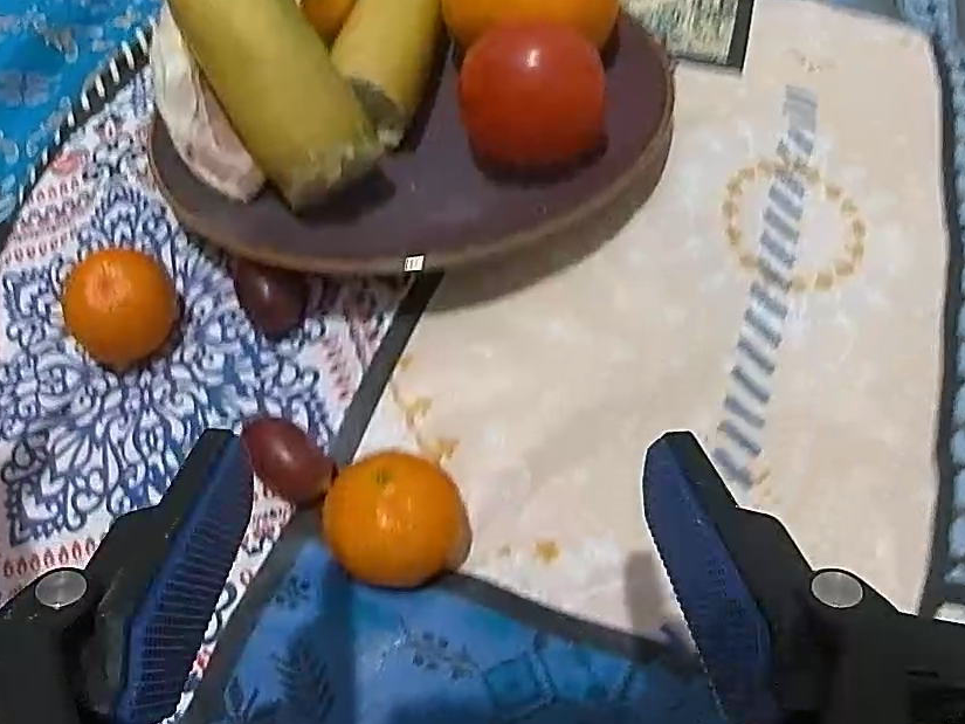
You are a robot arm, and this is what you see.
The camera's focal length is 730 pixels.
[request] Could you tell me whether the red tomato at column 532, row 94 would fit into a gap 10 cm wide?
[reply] Yes.
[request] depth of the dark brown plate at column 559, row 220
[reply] About 20.5 cm.
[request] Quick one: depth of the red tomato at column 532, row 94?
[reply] About 21.0 cm.
